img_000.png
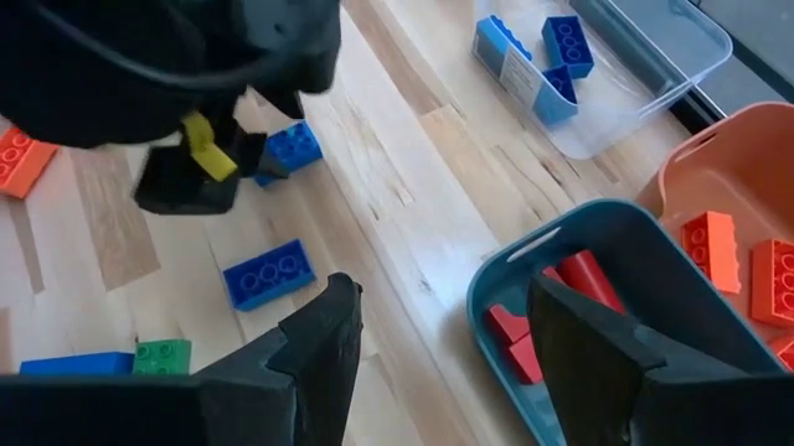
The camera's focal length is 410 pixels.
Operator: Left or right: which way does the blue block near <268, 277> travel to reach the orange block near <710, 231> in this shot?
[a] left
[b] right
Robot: [b] right
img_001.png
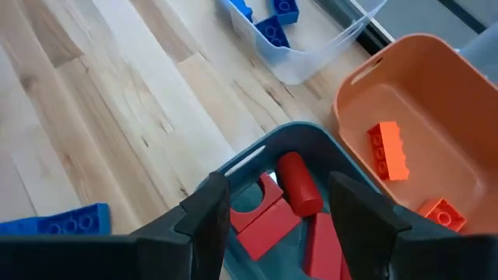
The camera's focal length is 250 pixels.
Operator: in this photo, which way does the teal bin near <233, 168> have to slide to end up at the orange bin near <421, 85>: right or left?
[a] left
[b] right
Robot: [b] right
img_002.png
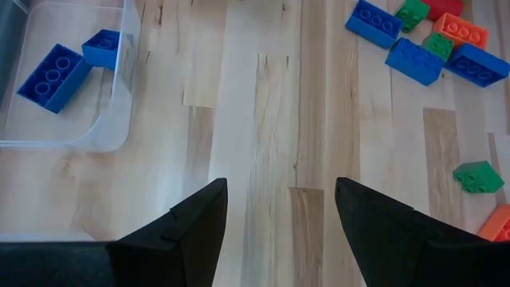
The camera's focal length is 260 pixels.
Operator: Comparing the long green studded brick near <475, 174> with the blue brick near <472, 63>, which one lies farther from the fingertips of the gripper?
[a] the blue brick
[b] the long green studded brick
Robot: [a] the blue brick
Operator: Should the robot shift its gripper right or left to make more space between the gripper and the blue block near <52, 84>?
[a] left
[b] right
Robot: [b] right
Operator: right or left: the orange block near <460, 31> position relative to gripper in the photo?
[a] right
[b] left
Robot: [a] right
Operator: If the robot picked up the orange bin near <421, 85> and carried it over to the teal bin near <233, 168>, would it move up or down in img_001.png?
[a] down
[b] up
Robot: [a] down
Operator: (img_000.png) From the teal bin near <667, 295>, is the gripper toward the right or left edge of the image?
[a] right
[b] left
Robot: [b] left
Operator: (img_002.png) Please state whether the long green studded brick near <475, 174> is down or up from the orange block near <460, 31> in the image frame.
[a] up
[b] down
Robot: [b] down
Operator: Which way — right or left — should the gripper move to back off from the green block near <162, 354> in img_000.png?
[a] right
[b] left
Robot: [a] right
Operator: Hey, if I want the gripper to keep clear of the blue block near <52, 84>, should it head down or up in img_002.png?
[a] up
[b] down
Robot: [b] down
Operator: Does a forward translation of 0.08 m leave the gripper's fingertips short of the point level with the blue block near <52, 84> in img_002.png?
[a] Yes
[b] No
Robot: [a] Yes
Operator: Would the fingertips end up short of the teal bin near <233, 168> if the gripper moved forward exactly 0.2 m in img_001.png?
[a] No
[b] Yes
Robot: [a] No
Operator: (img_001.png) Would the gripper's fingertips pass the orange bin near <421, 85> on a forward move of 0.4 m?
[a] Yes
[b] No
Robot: [a] Yes
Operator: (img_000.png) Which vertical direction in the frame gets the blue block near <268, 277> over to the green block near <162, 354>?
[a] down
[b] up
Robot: [a] down
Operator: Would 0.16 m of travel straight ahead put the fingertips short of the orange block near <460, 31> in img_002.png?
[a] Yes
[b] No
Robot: [a] Yes
